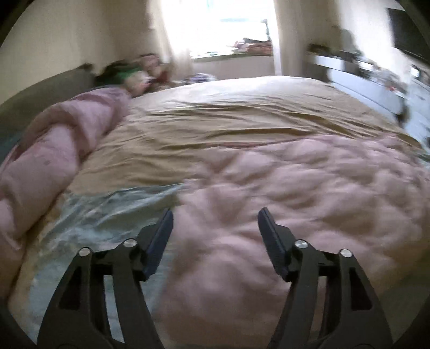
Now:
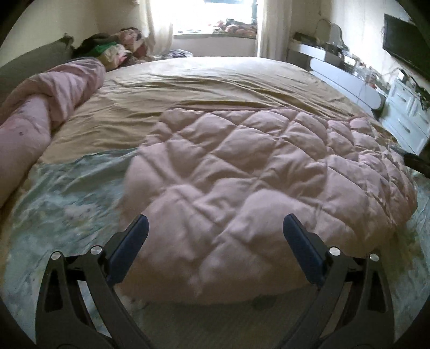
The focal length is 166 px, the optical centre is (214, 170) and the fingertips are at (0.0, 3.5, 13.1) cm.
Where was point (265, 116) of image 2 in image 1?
[309, 147]
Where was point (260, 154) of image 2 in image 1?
[311, 192]
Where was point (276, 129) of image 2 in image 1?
[323, 160]
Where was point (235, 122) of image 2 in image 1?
[279, 158]
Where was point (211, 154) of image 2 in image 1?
[260, 197]
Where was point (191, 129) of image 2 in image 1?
[236, 171]
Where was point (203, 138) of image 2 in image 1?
[250, 180]
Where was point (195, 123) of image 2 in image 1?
[239, 164]
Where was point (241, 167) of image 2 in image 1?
[292, 208]
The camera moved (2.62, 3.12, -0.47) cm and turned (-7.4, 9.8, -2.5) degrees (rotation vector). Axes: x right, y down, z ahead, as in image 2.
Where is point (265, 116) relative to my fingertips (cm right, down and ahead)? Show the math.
Same point in image 1: (309, 147)
Lens distortion: too large to triangulate
Depth by eye: about 25.2 cm
Right of the camera: about 8.3 cm
Down from the camera: about -8.8 cm
Offset = (right, down, depth) - fingertips = (8.3, -8.8, 25.2) - (0.0, 3.5, 13.1) = (8.3, -12.3, 12.1) cm
If I closed now, would that point be between the fingertips? no
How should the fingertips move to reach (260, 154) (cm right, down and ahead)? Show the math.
Same point in image 1: (311, 192)
Lens distortion: too large to triangulate
Depth by eye: about 19.6 cm
Right of the camera: about 5.6 cm
Down from the camera: about -2.0 cm
Offset = (right, down, depth) - fingertips = (5.6, -2.0, 19.6) - (0.0, 3.5, 13.1) = (5.6, -5.5, 6.5) cm
If I closed now, would that point be between the fingertips? no
